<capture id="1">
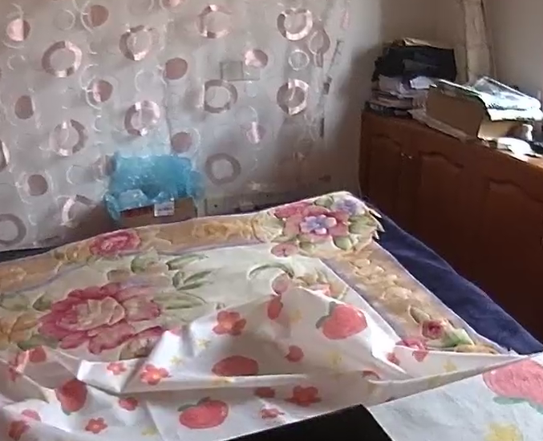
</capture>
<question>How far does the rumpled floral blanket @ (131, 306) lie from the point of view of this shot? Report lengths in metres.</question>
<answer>The rumpled floral blanket @ (131, 306) sits about 1.04m away.</answer>
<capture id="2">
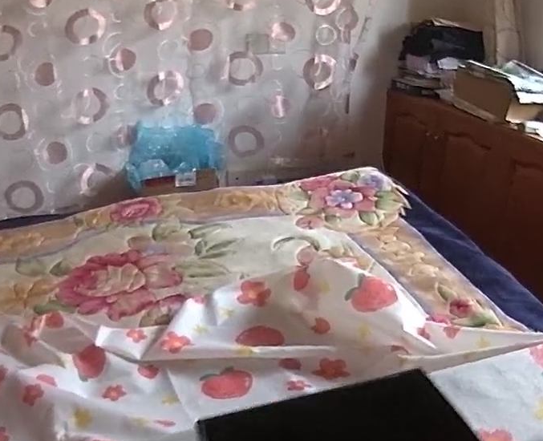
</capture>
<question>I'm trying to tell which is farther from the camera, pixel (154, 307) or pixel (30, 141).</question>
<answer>The farther one is pixel (30, 141).</answer>
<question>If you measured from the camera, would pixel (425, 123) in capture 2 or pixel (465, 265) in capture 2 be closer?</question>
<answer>Looks like pixel (465, 265) in capture 2.</answer>
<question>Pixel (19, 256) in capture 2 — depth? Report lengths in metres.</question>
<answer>Roughly 1.12m.</answer>
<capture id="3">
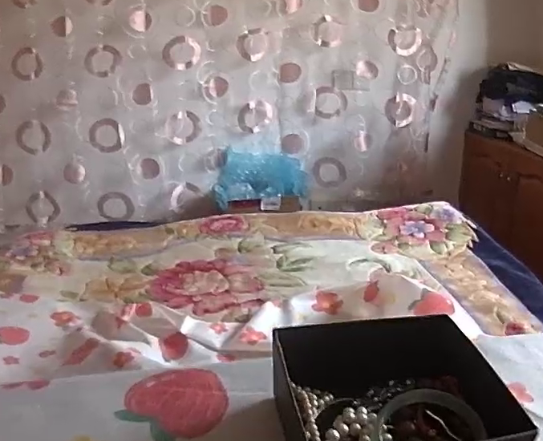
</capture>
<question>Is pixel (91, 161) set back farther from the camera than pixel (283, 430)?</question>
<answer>yes</answer>
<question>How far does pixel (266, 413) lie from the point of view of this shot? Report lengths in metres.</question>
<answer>About 0.32m.</answer>
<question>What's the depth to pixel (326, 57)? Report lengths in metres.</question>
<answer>I'd estimate 2.06m.</answer>
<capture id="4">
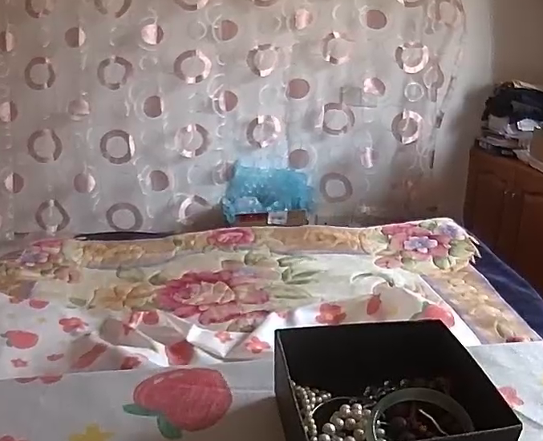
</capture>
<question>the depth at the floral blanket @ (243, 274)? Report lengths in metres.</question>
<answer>1.26m, roughly.</answer>
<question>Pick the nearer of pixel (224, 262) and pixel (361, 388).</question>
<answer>Pixel (361, 388) is closest.</answer>
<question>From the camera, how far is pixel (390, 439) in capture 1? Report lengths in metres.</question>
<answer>Roughly 0.25m.</answer>
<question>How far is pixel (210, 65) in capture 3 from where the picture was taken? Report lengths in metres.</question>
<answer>Depth: 2.01m.</answer>
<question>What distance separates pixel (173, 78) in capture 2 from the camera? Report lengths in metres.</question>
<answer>It's 1.94m away.</answer>
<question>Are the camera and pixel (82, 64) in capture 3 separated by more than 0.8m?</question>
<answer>yes</answer>
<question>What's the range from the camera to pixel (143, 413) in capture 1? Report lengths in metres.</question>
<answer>Estimated at 0.71m.</answer>
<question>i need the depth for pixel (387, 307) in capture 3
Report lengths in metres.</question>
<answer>About 0.89m.</answer>
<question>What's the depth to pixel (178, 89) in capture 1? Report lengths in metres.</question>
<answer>I'd estimate 1.98m.</answer>
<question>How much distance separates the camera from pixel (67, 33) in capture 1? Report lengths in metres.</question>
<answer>It's about 1.72m away.</answer>
